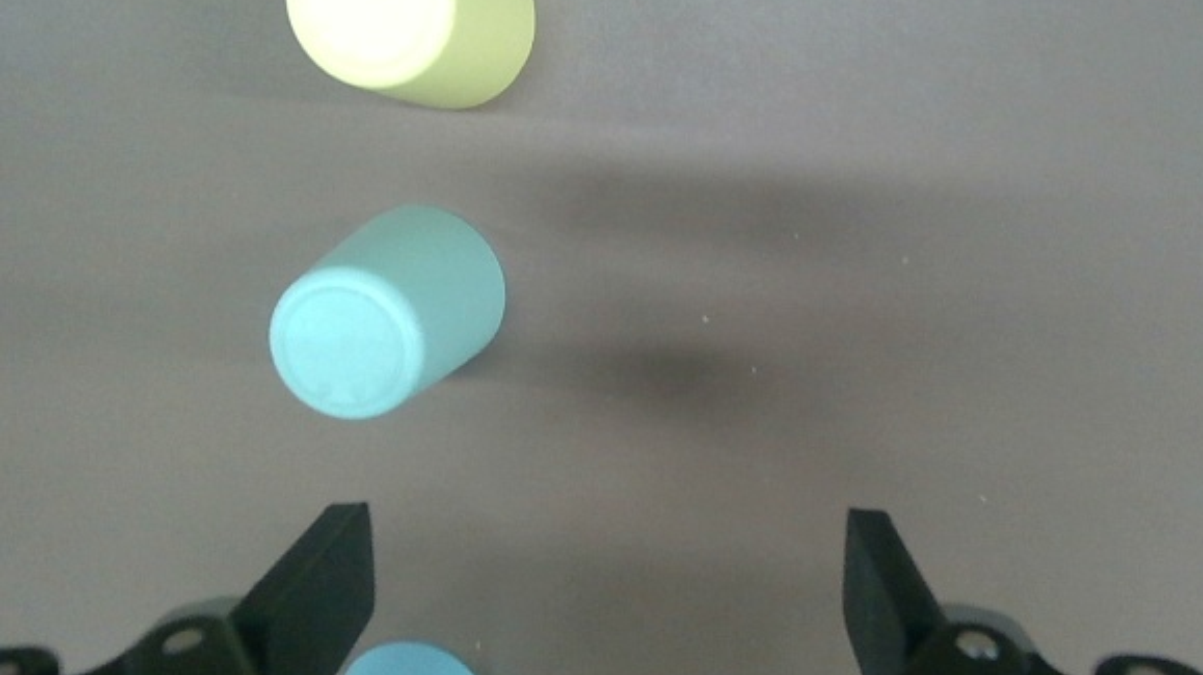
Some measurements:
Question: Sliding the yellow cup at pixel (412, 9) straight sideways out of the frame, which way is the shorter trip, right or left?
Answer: left

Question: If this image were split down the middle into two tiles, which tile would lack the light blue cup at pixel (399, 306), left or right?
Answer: right

